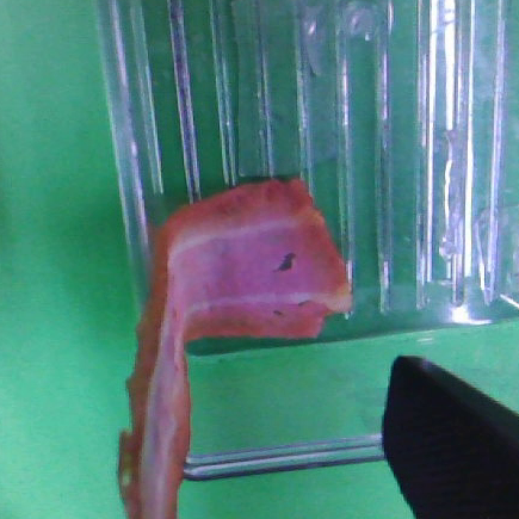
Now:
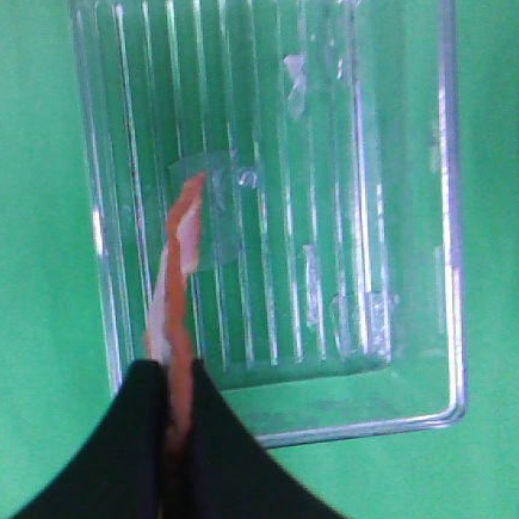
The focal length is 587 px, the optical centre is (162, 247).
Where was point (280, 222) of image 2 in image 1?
[411, 95]
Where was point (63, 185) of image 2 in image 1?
[64, 40]
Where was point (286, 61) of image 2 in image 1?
out of view
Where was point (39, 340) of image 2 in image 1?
[42, 278]
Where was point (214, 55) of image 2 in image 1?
out of view
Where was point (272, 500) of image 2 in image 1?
on the gripper
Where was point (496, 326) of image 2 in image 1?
out of view
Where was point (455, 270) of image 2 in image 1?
out of view
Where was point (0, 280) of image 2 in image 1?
out of view
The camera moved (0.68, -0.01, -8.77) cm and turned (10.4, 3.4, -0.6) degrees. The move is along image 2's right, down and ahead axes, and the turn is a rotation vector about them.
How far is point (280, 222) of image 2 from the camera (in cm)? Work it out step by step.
In image 1: (411, 95)
Lens distortion: small
With the camera's turn undone = (411, 95) rotated by (-10.4, -3.4, 0.6) degrees = (365, 209)
Parallax in x = 365 − 280 = 85 px
Pixels from centre = 365 − 162 = 203 px
Depth = (focal length × move right − pixels from centre × move ahead) ÷ parallax = (587 × 0.68 − 203 × (-8.77)) ÷ 85 = (399.16 − (-1780.31)) ÷ 85 = 2179.47 ÷ 85 = 25.6 cm
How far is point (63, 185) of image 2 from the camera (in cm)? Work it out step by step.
In image 1: (64, 40)
Lens distortion: small
With the camera's turn undone = (64, 40) rotated by (-10.4, -3.4, 0.6) degrees = (35, 151)
Parallax in y = 151 − 185 = -34 px
Pixels from centre = 151 − 247 = -96 px
Depth = (focal length × move down − pixels from centre × move ahead) ÷ parallax = (587 × (-0.01) − (-96) × (-8.77)) ÷ (-34) = (-5.87 − 841.92) ÷ (-34) = -847.79 ÷ (-34) = 24.9 cm
